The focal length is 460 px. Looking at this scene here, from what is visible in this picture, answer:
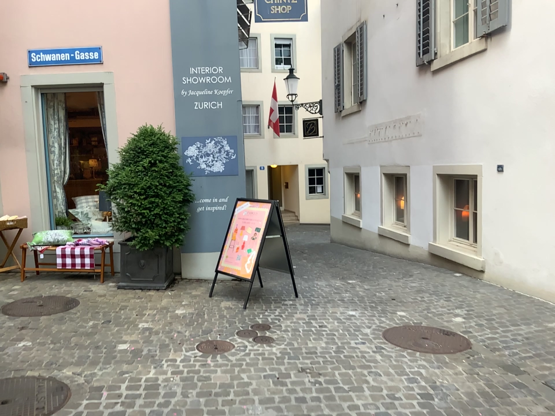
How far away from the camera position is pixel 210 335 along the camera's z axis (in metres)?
3.87

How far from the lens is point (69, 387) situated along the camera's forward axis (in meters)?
2.87

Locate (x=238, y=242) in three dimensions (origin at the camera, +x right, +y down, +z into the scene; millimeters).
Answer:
(-370, 371, 4984)

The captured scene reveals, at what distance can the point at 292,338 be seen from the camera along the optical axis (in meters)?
3.86

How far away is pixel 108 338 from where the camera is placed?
374cm

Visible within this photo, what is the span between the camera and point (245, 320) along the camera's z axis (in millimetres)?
4281

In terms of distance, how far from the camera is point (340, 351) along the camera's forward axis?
141 inches

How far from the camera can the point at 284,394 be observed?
284 centimetres

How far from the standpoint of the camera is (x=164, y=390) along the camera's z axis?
2.86 m

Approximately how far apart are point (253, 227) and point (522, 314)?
273 centimetres

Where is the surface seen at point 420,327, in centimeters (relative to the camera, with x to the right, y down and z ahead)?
(134, 108, 421)

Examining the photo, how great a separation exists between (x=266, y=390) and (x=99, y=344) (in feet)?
4.87

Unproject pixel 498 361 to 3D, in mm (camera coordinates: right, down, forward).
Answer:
(1661, 1131, 3406)

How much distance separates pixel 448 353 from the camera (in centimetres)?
360
